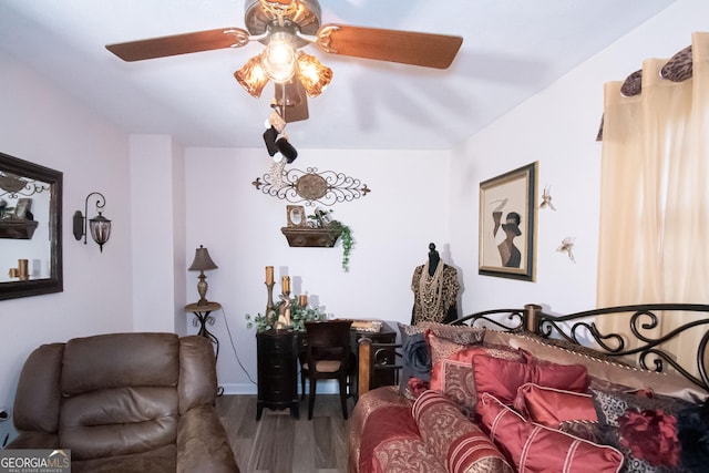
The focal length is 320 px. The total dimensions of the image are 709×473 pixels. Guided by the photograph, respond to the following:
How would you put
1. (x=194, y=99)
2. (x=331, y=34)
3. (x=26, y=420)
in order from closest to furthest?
1. (x=331, y=34)
2. (x=26, y=420)
3. (x=194, y=99)

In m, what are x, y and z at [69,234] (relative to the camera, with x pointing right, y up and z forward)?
(-1.90, 0.01, 2.15)

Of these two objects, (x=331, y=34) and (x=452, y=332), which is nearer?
(x=331, y=34)

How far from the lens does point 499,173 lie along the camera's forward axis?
245 cm

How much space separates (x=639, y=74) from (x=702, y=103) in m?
0.29

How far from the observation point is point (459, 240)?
312cm

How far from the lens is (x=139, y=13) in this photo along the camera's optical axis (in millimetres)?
1330

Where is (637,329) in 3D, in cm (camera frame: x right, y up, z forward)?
(117, -39, 134)

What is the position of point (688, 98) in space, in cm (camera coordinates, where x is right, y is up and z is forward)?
(122, 51, 118)

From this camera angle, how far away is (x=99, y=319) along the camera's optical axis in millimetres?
2422

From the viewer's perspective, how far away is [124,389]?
67.1 inches

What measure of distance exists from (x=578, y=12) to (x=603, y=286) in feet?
3.81

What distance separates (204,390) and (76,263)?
1.35 metres

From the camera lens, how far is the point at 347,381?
118 inches

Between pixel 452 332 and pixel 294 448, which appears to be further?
pixel 294 448

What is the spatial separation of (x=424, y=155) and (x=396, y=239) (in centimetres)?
93

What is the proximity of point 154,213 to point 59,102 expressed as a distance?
108 centimetres

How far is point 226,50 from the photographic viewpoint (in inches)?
62.1

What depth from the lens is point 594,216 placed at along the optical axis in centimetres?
163

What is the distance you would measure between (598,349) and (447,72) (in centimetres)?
162

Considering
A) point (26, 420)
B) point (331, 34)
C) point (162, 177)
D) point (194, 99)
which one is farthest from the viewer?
point (162, 177)

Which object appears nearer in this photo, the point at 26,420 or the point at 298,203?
the point at 26,420

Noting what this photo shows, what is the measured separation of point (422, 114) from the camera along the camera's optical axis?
2404mm
